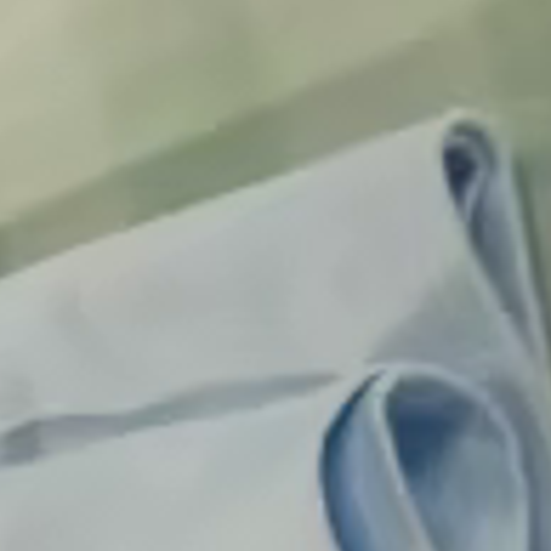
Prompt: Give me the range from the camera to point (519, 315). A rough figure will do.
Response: approximately 8 inches

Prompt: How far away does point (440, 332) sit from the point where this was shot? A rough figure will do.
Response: approximately 8 inches

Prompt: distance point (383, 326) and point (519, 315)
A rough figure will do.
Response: approximately 1 inch

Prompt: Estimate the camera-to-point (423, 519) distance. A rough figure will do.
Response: approximately 9 inches

